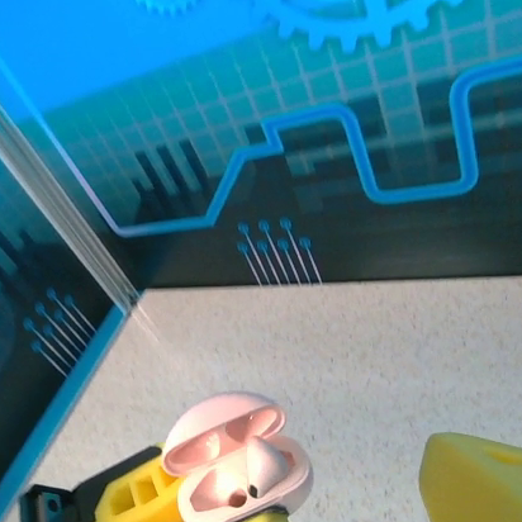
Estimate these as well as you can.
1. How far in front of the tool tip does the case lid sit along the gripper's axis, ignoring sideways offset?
0.07 m
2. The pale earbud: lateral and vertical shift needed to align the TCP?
0.03 m to the right, 0.06 m down
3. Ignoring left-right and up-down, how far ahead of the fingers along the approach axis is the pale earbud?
0.05 m
